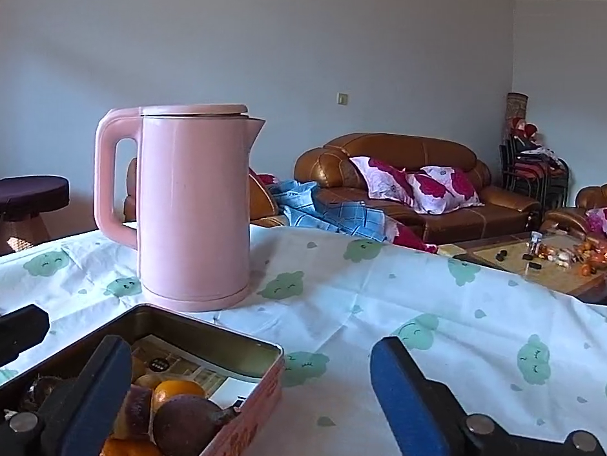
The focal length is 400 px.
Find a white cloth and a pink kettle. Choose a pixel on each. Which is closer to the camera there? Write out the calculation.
White cloth: at (476, 326), depth ≈ 38.4 cm
Pink kettle: at (188, 238), depth ≈ 43.0 cm
Compare the depths: 38.4 < 43.0
Closer: white cloth
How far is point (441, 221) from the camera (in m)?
2.346
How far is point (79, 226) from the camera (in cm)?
239.2
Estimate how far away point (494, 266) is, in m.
1.457
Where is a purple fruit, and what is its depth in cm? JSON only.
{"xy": [185, 423], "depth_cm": 21.3}
